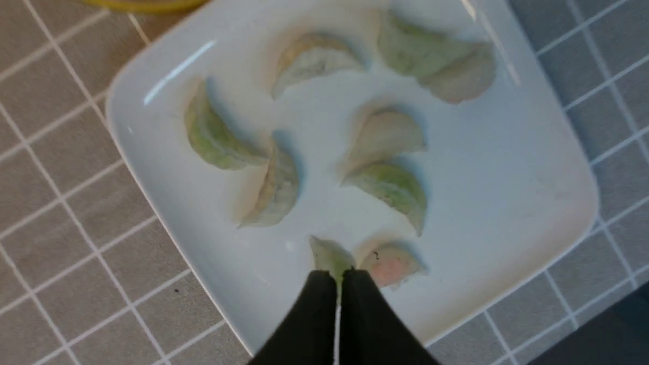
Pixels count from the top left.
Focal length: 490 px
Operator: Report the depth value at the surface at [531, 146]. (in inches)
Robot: Approximately 12 in.
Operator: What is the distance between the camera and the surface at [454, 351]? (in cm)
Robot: Roughly 33 cm from the viewpoint.
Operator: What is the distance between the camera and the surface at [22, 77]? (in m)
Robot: About 0.30 m.
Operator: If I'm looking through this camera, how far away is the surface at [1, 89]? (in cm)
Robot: 30 cm, roughly.
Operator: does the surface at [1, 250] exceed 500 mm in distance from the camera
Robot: No.
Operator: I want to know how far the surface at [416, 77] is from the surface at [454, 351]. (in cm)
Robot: About 18 cm apart.
